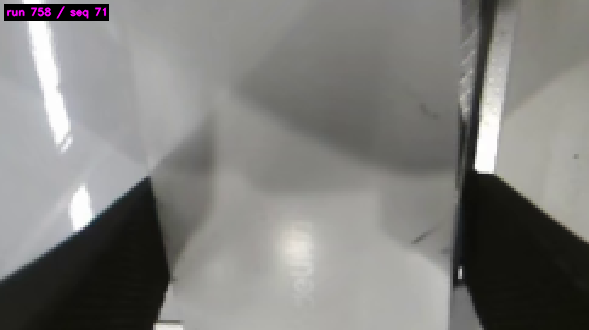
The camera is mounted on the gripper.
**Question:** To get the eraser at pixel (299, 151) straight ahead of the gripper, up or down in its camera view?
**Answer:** Up.

